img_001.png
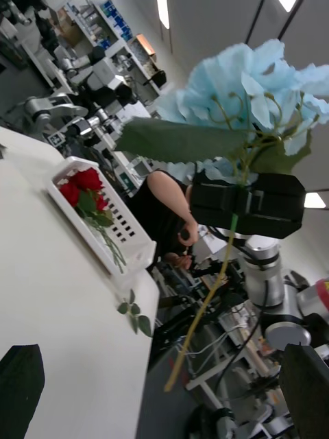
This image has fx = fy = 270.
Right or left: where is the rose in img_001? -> Left.
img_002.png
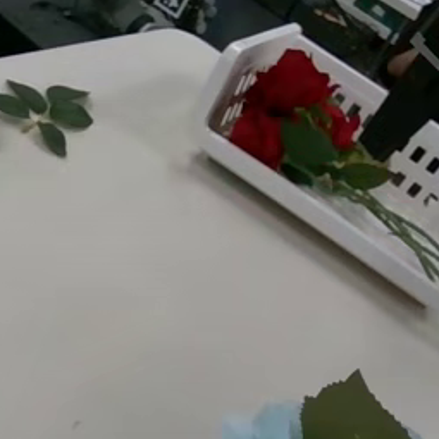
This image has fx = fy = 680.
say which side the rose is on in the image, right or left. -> Right.
